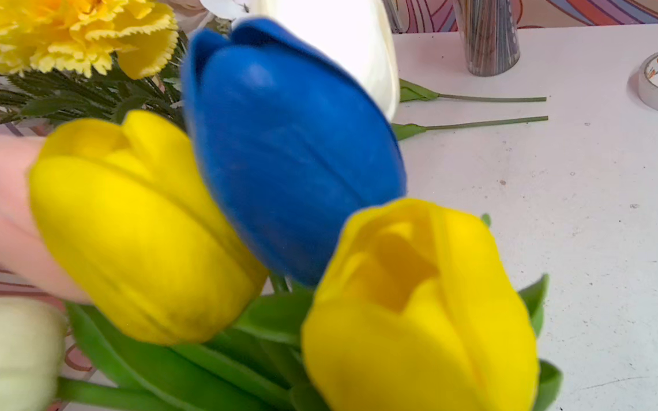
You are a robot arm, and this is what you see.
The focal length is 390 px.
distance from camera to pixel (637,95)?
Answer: 38.8 centimetres
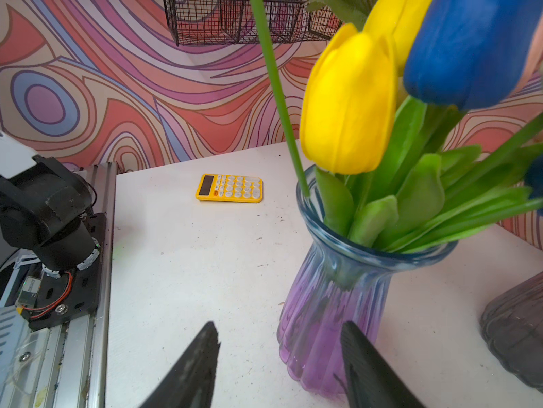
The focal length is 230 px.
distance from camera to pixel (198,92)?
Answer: 60.7 centimetres
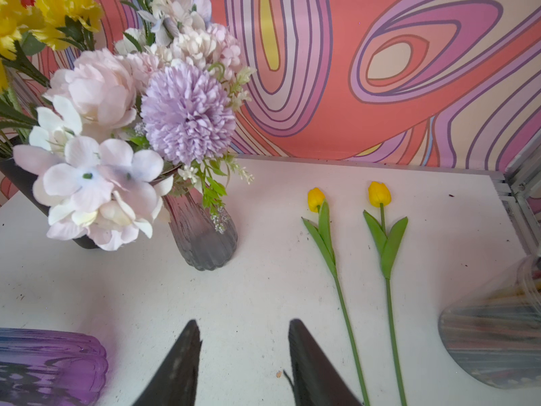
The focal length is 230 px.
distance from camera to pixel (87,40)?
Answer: 23.0 centimetres
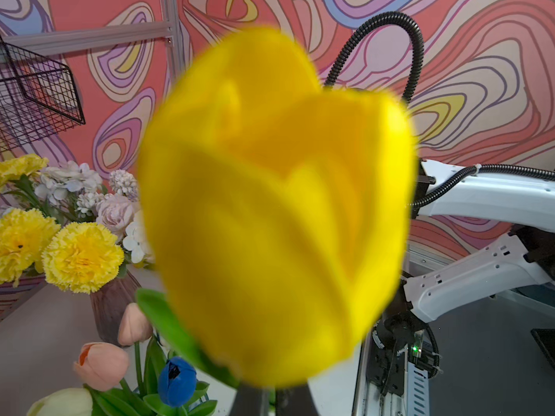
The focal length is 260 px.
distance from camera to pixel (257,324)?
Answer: 7.0 centimetres
